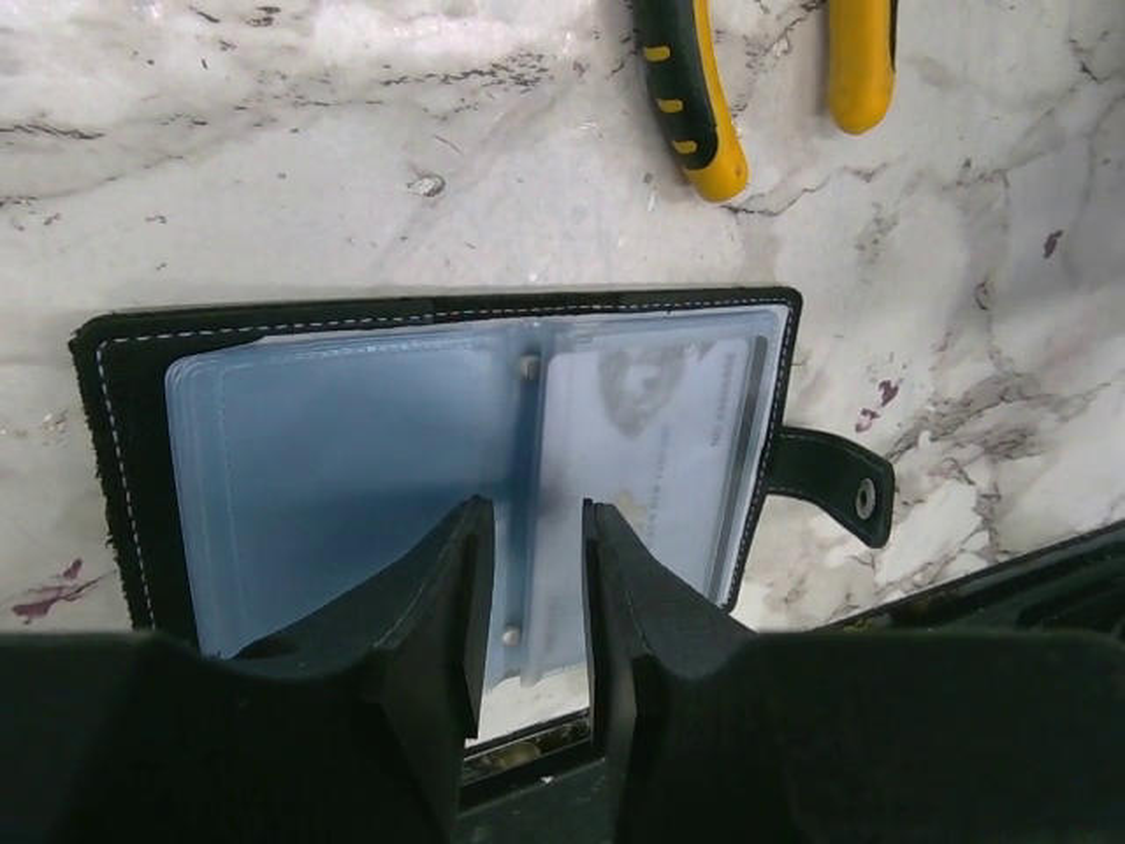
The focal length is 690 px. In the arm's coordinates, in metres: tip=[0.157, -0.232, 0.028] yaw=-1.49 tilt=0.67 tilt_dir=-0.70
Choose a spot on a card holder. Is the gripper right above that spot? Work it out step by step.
Card holder: at (278, 443)
Where the gripper would land: (522, 502)
Gap right in the picture ≈ -0.048 m
Gap up in the picture ≈ 0.025 m
Picture right, in the arm's axes = (cos(yaw), sin(yaw)) = (cos(-1.49), sin(-1.49)) = (0.081, -0.997)
Picture up, in the arm's axes = (-sin(yaw), cos(yaw)) = (0.997, 0.081)
Move = gap right · picture right + gap up · picture up = -0.048 · (0.081, -0.997) + 0.025 · (0.997, 0.081) = (0.021, 0.050) m
Goal = tip + move = (0.157, -0.232) + (0.021, 0.050) = (0.178, -0.182) m
Length of the move = √(0.021² + 0.050²) = 0.054 m
Lined up (within 0.02 m)? 0.054 ≥ 0.02, so no
